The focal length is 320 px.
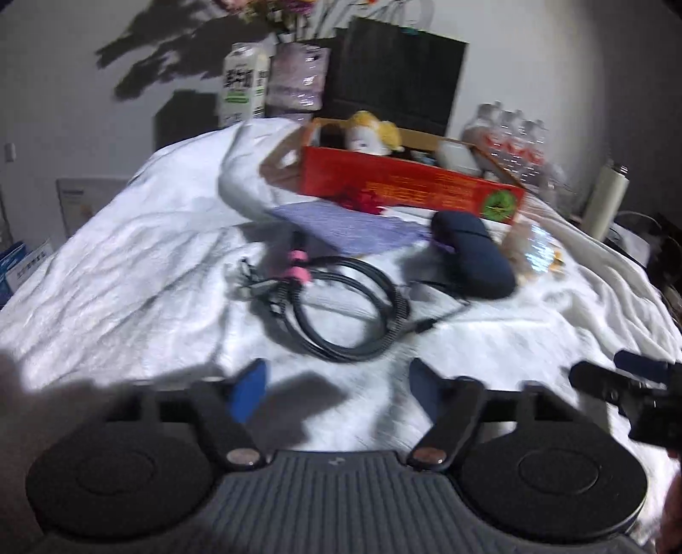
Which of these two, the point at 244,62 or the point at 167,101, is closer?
the point at 244,62

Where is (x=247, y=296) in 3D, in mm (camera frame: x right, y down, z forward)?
(-65, 8, 221)

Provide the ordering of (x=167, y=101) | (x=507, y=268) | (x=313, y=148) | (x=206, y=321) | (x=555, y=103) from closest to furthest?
(x=206, y=321), (x=507, y=268), (x=313, y=148), (x=555, y=103), (x=167, y=101)

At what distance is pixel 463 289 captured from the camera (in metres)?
0.249

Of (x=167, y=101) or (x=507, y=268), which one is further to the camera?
(x=167, y=101)

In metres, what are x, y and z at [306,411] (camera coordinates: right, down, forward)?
(-0.018, 0.070, 0.165)

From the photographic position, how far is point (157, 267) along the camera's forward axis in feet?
0.766

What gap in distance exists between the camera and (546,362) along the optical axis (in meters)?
0.219

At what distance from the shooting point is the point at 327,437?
0.155 m

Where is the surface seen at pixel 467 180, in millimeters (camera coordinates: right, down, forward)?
(171, -139, 382)

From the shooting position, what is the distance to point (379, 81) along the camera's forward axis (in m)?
0.544

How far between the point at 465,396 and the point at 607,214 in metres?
0.679

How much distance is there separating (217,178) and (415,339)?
0.329 metres

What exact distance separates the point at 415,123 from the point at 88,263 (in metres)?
0.611

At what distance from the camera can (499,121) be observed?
2.087 feet

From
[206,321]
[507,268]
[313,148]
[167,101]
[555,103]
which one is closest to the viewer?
[206,321]

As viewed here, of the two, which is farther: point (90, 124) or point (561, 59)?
point (90, 124)

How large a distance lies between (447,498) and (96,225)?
1.130ft

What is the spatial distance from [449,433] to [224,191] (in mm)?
375

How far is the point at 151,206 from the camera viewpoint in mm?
306

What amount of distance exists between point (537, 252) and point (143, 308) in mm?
349

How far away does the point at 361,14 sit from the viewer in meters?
0.525

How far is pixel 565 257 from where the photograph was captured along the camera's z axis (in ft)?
1.273
